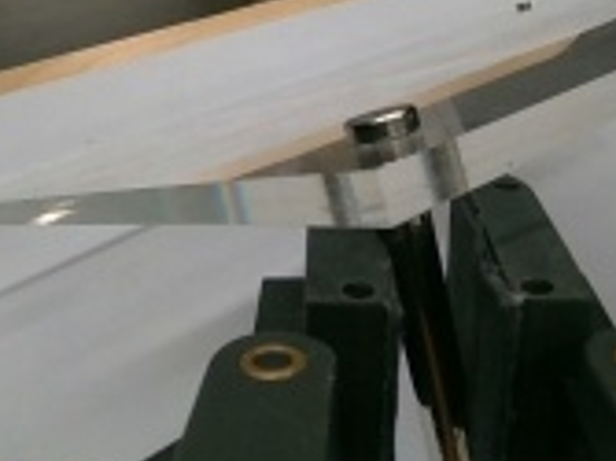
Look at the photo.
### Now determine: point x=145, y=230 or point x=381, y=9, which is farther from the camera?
point x=381, y=9

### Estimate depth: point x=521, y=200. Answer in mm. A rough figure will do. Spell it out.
ninety-five millimetres

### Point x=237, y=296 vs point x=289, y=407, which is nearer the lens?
point x=289, y=407

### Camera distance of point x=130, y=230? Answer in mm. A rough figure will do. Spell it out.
three hundred thirty millimetres

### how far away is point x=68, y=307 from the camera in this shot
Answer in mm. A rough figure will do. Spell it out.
two hundred ninety-eight millimetres

